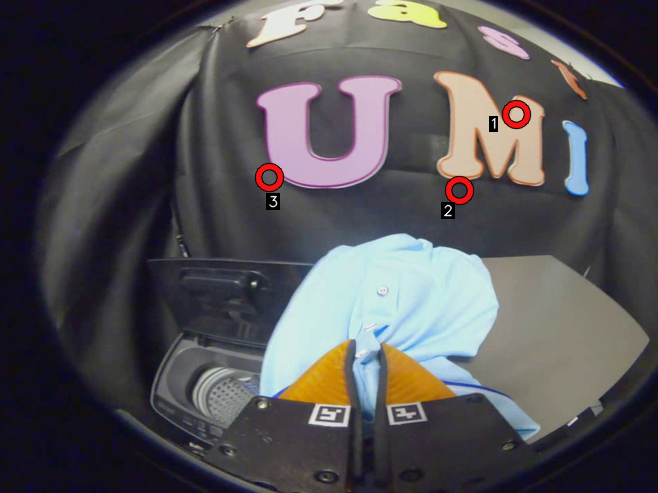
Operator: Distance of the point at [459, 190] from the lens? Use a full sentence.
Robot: The z-distance from the camera to the point at [459, 190] is 41.6 centimeters.
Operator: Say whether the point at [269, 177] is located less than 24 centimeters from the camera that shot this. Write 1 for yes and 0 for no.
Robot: 0
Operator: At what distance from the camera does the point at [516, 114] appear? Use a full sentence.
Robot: The distance from the camera to the point at [516, 114] comes out to 28.5 centimeters.
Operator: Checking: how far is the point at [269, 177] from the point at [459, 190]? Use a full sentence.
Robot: Between the point at [269, 177] and the point at [459, 190], the distance is 42.3 centimeters.
